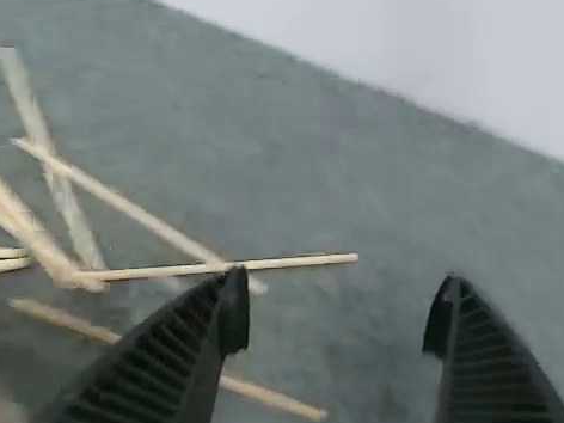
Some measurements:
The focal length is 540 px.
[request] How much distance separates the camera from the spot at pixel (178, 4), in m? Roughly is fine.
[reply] The camera is 0.51 metres from the spot at pixel (178, 4).
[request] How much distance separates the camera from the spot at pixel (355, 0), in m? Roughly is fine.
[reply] The camera is 0.47 metres from the spot at pixel (355, 0).
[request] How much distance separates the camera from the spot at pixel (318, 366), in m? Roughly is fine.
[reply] The camera is 0.35 metres from the spot at pixel (318, 366).
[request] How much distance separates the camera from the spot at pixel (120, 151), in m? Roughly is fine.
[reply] The camera is 0.39 metres from the spot at pixel (120, 151).
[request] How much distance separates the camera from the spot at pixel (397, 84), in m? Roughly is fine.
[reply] The camera is 0.50 metres from the spot at pixel (397, 84).
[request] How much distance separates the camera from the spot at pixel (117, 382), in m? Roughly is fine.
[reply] The camera is 0.09 metres from the spot at pixel (117, 382).
